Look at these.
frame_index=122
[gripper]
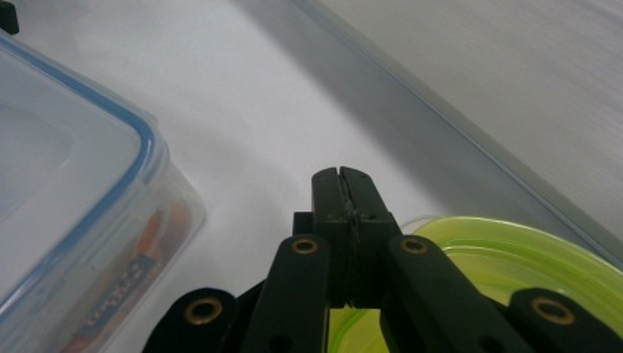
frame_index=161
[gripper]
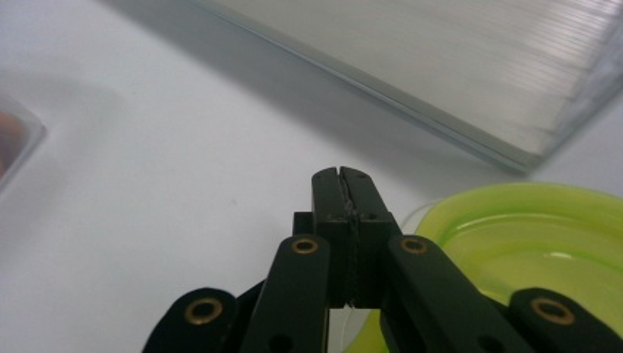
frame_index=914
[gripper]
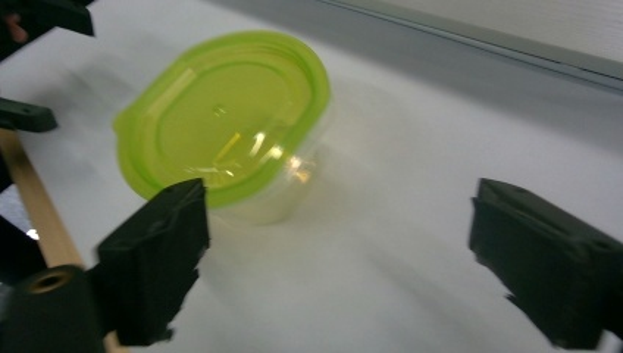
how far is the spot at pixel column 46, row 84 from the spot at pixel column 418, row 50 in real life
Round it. 0.36 m
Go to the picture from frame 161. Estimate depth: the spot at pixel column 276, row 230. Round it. 0.16 m
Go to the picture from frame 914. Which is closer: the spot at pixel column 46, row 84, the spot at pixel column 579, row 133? the spot at pixel column 579, row 133
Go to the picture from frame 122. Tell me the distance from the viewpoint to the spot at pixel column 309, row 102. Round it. 0.20 m
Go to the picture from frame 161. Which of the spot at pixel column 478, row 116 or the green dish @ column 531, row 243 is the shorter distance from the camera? the green dish @ column 531, row 243
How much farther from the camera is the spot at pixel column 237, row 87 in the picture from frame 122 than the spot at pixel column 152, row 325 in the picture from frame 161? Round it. 0.07 m
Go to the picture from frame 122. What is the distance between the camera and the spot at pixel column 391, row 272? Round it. 0.07 m
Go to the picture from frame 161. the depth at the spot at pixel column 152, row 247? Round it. 0.16 m
